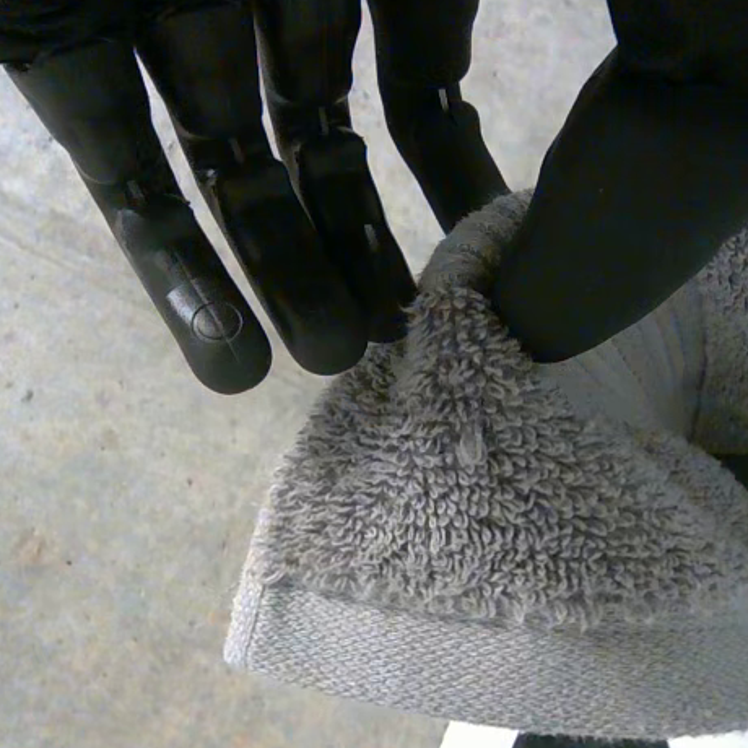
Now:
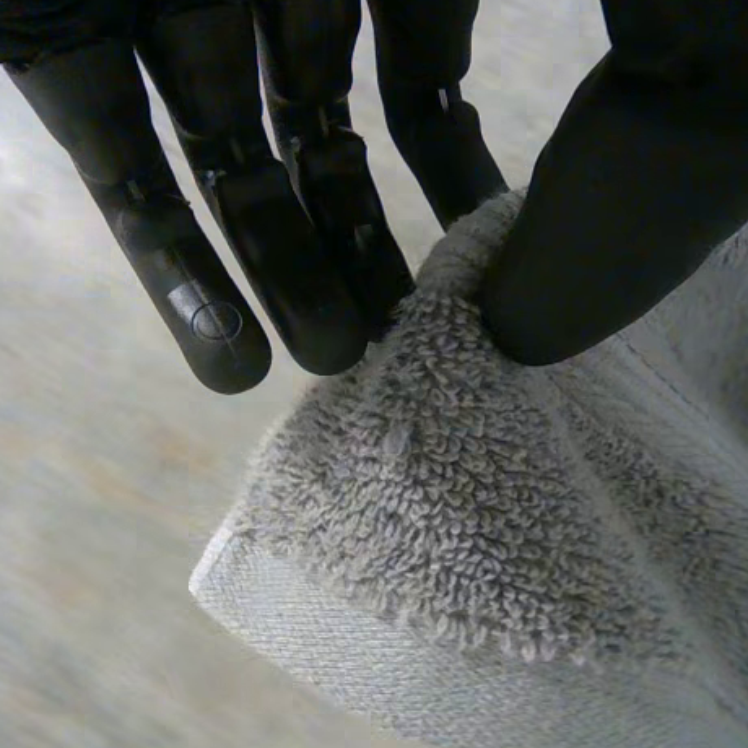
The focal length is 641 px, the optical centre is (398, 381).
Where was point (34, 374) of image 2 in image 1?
out of view
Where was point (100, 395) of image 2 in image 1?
out of view
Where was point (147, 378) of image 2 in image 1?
[6, 480]
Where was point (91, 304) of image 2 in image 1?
out of view
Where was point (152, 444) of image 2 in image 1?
[12, 548]
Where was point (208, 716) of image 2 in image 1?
out of view
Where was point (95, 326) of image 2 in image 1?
out of view
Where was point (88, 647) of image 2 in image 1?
out of view
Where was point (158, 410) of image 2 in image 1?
[19, 512]
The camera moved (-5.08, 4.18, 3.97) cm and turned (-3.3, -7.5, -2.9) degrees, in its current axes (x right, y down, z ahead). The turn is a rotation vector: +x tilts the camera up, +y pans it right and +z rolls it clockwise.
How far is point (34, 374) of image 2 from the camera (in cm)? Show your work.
Match in image 1: out of view, so can't triangulate
Estimated depth ≈ 57.4 cm
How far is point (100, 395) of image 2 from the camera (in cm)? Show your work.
Match in image 1: out of view, so can't triangulate
Estimated depth ≈ 57.5 cm
